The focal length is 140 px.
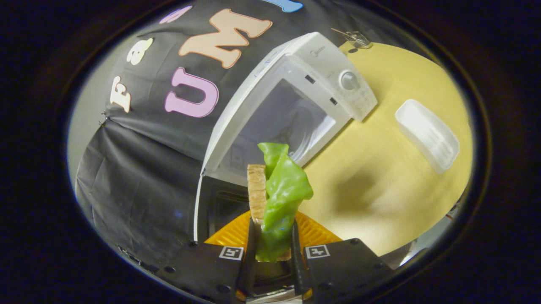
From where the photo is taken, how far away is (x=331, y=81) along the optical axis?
181 millimetres

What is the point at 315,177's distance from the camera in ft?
1.113

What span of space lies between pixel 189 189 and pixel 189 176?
0.101 m

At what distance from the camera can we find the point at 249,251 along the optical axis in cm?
6.7

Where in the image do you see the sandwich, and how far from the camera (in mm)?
(274, 198), 104 mm

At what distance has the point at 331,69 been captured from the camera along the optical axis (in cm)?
16.2

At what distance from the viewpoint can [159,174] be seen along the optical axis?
23.78 inches

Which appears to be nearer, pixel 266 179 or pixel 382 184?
pixel 266 179

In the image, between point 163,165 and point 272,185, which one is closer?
point 272,185

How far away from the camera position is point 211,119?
2.156ft

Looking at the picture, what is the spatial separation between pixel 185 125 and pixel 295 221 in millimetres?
782

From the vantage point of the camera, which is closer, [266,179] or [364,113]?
[266,179]

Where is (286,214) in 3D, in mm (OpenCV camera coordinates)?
(13, 56, 104)

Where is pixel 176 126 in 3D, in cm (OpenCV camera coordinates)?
(-55.2, -19.5, 62.7)

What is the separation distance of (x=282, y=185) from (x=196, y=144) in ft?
2.684

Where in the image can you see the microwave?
(291, 101)

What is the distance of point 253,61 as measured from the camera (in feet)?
1.479

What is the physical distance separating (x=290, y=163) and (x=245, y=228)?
0.076 m

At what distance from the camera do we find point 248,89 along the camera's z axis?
204 millimetres
